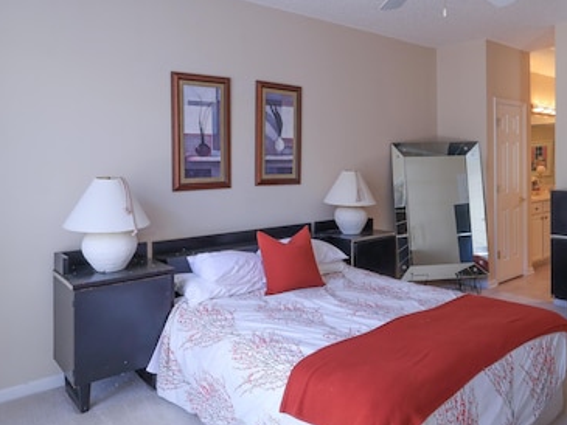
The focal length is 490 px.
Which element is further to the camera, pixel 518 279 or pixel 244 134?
pixel 518 279

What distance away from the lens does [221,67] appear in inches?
152

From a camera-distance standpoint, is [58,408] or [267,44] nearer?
[58,408]

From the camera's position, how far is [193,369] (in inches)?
109

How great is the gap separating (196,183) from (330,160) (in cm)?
134

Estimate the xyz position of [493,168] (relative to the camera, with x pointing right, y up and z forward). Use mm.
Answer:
(2305, 481, 5079)

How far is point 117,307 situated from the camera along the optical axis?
306cm

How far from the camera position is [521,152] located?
18.0ft

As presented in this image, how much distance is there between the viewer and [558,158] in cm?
443

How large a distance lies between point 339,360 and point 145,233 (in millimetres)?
2064

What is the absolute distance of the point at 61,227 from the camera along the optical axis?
3.36 m

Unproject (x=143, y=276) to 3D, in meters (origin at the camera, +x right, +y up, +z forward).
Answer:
(-0.81, -0.37, 3.12)

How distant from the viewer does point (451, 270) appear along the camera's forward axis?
16.1 ft

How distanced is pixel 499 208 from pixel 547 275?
1192 mm

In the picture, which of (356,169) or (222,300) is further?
(356,169)

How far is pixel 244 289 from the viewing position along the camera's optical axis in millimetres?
3316

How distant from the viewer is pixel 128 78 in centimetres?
350

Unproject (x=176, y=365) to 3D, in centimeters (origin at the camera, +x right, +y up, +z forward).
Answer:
(-59, -87, 304)

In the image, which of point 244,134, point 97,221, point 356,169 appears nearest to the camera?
point 97,221

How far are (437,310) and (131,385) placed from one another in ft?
6.63

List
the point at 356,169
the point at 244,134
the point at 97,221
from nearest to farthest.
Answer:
the point at 97,221, the point at 244,134, the point at 356,169

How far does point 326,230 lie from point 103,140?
2.04 m

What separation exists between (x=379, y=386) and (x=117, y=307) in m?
1.79
